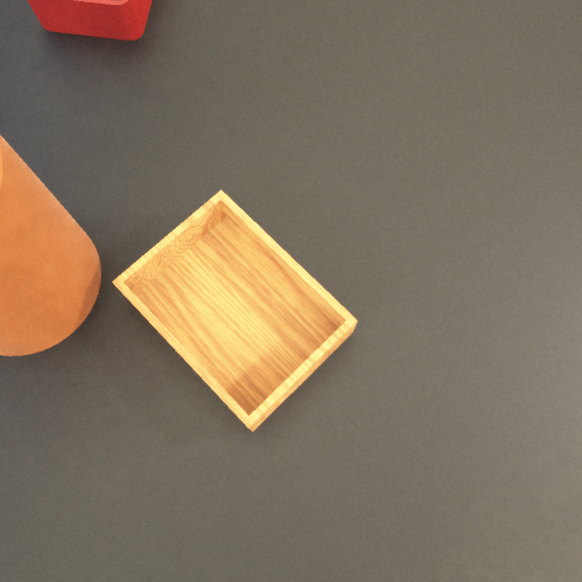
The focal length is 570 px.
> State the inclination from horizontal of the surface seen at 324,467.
0 deg.
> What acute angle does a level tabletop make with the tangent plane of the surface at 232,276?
0 deg.
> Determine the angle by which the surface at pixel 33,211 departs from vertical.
0 deg.
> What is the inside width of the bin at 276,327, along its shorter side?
0.072 m.
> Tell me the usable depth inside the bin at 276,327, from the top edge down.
0.024 m.
